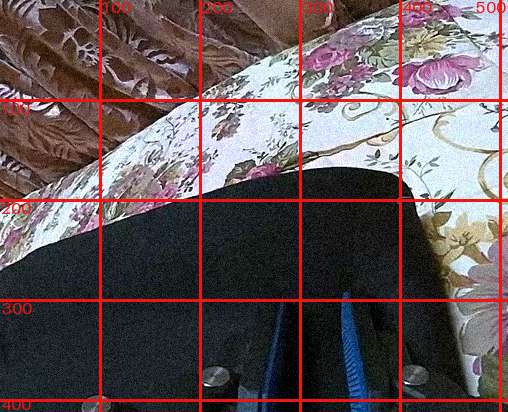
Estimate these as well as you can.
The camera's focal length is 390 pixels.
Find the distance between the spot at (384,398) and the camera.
6.9 centimetres
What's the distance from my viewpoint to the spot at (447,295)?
12.5 centimetres
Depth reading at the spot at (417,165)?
18.5 centimetres
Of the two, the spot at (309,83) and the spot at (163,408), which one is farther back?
The spot at (309,83)
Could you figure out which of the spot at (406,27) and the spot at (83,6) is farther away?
The spot at (83,6)
